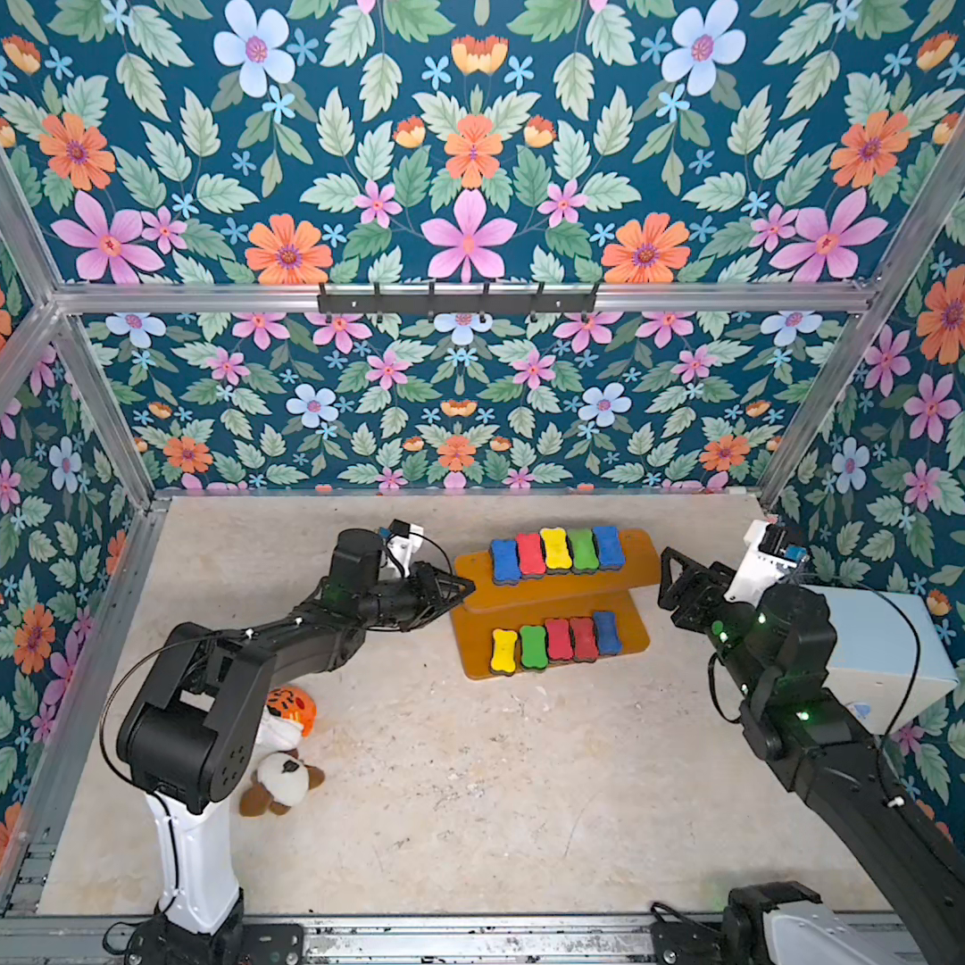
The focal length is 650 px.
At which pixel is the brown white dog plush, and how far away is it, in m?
(281, 779), 0.865 m
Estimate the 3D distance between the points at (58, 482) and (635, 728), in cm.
94.9
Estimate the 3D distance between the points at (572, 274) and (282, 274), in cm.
41.9
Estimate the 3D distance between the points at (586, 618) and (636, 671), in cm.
11.0
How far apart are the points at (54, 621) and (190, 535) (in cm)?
26.7
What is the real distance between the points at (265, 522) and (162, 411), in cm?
25.8
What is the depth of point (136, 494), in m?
1.248
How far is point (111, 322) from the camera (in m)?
1.002
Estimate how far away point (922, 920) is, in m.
0.455
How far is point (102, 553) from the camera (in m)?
1.144
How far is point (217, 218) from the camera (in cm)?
87.5
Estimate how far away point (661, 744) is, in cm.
92.1
